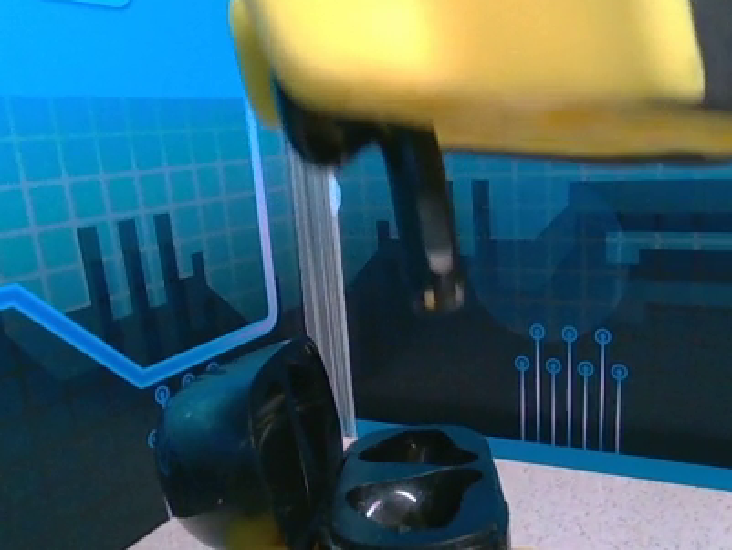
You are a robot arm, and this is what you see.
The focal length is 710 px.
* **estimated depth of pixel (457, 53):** 6 cm
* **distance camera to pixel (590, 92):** 6 cm
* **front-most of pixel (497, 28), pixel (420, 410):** pixel (497, 28)
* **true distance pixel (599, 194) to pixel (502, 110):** 70 cm
